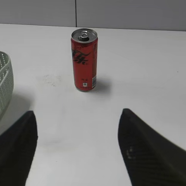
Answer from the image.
What would you say the width of the cola at (84, 59) is? Use a full sentence.
Answer: Width-wise, the cola at (84, 59) comes in at 5.2cm.
What's the camera depth reading for the cola at (84, 59)? Use a full sentence.
Answer: From the viewpoint of this photo, the cola at (84, 59) is 38.5cm away.
What is the real-world size of the cola at (84, 59) at its longest? Use a full sentence.
Answer: Lengthwise, the cola at (84, 59) comes in at around 14.5cm.
